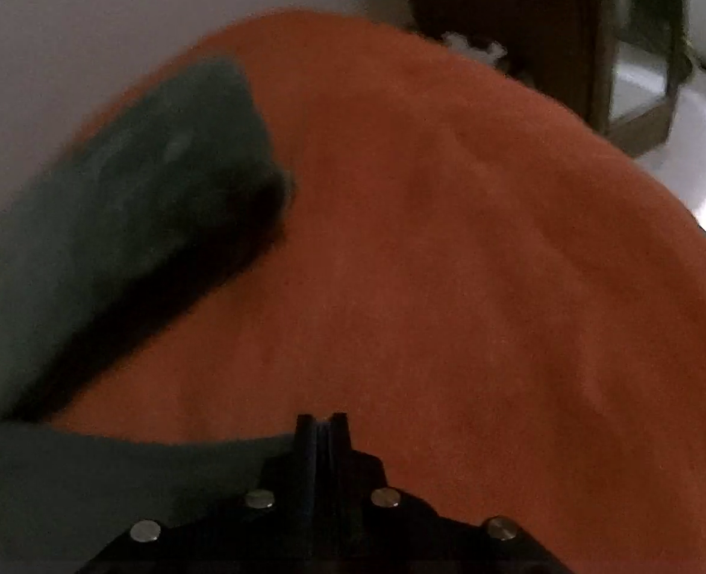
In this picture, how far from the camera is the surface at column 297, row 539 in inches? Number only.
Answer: 2.4
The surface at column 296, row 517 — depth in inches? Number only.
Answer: 2.7
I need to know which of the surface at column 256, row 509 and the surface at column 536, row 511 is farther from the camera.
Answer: surface at column 536, row 511
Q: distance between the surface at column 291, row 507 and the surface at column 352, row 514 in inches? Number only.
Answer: 0.5
